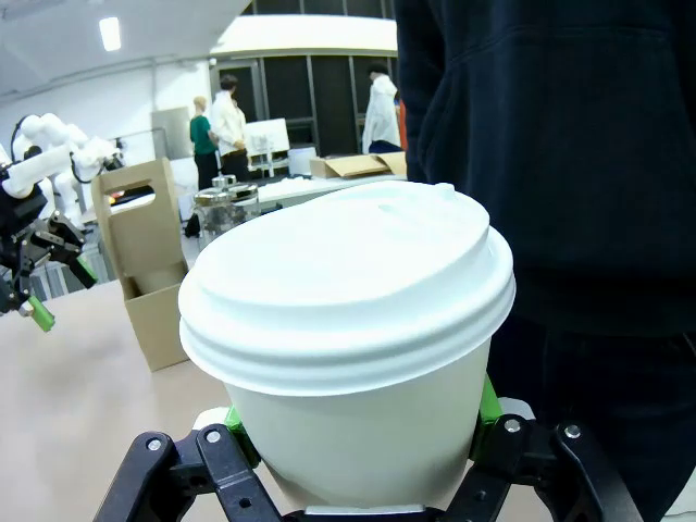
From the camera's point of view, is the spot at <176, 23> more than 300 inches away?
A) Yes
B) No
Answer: B
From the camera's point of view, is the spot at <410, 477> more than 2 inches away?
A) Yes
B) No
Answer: A
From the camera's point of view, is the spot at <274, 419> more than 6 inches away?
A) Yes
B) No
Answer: B
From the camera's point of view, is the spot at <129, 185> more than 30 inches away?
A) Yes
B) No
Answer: B
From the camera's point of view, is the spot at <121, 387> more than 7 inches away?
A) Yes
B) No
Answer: A
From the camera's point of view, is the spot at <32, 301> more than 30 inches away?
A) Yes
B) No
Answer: B
